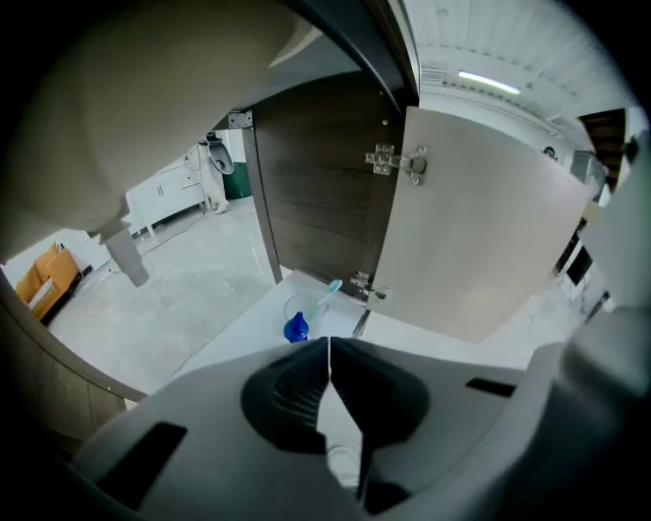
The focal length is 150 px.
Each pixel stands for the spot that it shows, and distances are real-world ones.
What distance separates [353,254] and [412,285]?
0.153 meters

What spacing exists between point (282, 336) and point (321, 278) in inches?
8.65

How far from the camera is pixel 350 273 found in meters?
0.412

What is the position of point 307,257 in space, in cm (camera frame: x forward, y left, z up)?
(48.2, 6.0, 1.5)

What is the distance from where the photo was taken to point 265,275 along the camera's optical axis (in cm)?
83.1

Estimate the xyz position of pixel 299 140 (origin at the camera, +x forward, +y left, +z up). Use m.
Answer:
(0.278, 0.058, 0.263)

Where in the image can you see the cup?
(304, 301)

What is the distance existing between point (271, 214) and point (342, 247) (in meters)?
0.263

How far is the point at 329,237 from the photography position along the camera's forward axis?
38.7cm

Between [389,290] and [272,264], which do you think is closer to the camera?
[389,290]

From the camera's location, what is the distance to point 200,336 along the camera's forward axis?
20.44 inches

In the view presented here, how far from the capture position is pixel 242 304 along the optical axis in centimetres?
66.9

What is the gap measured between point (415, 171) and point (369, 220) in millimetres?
127

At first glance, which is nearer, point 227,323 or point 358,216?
point 358,216

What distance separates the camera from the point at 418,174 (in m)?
0.193

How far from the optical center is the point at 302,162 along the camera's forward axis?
306 mm

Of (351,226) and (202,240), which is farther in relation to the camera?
(202,240)

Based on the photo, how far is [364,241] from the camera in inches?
13.12
